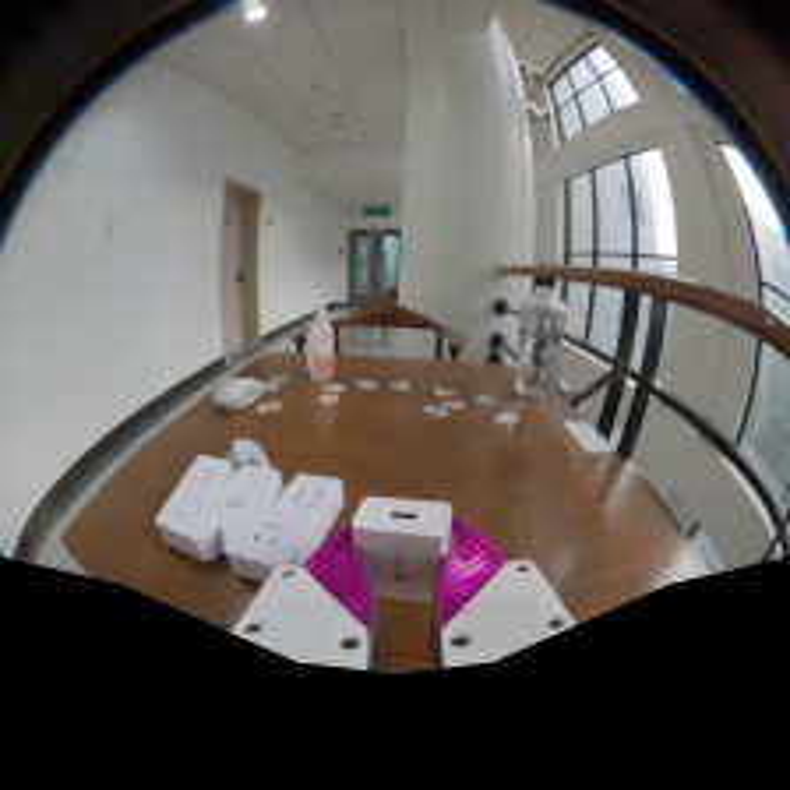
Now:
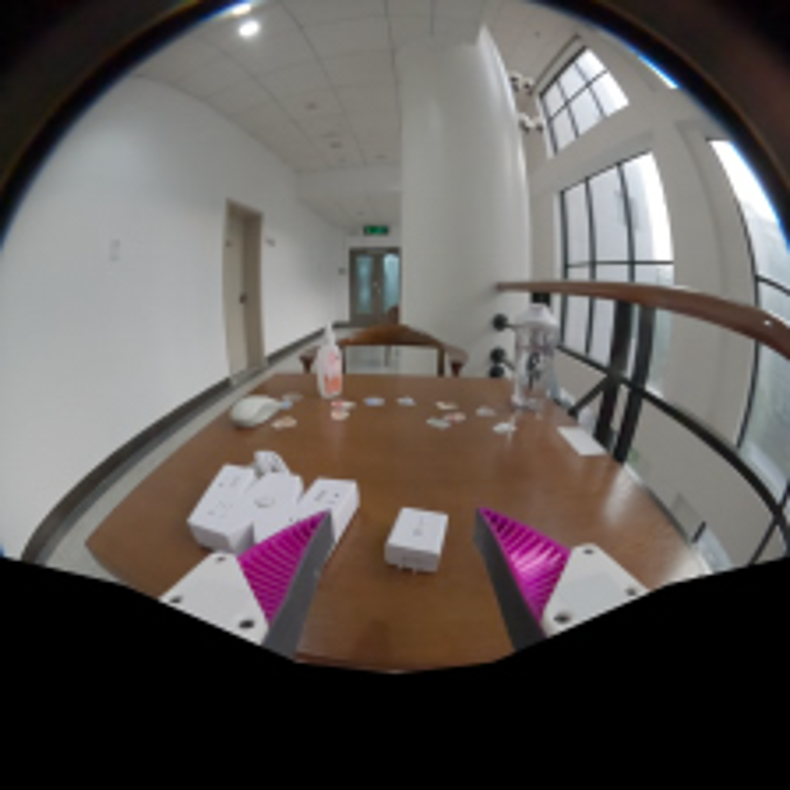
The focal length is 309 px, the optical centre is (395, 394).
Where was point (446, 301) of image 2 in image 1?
[446, 283]
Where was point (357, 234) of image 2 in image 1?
[358, 214]
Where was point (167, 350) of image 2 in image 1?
[161, 330]
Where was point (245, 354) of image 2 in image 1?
[240, 333]
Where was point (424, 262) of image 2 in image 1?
[425, 243]
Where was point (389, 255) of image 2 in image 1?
[389, 236]
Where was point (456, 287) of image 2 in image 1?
[457, 269]
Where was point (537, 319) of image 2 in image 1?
[546, 304]
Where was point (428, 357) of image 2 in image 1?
[426, 340]
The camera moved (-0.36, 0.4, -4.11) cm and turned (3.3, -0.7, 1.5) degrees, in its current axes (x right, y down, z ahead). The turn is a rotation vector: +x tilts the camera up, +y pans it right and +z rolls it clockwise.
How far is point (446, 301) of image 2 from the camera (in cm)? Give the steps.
Match in image 1: (446, 283)
Lens distortion: small
Without the rotation = (446, 283) rotated by (-3.3, 0.7, -1.5) degrees = (446, 301)
Shift in x = 446 - 446 = 0 px, too small to triangulate
Estimated depth ≈ 163.7 cm
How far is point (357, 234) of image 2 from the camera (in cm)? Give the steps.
Match in image 1: (358, 214)
Lens distortion: too large to triangulate
Estimated depth ≈ 680.4 cm
